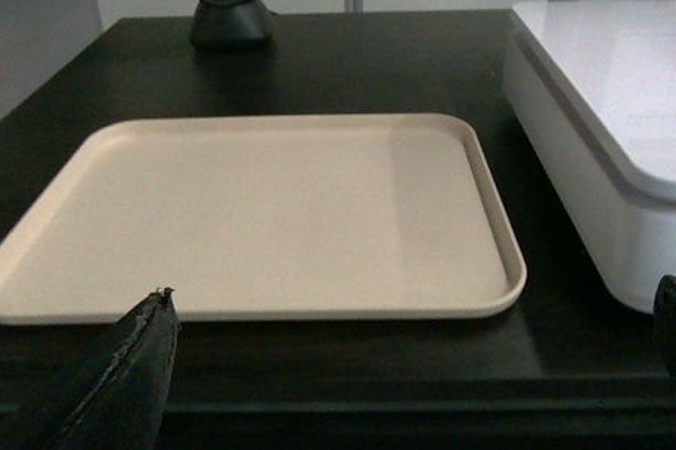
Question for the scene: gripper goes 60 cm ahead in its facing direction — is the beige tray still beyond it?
no
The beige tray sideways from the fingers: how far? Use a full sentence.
The arm's lateral step to align the jaws with the beige tray is 6.5 cm left.
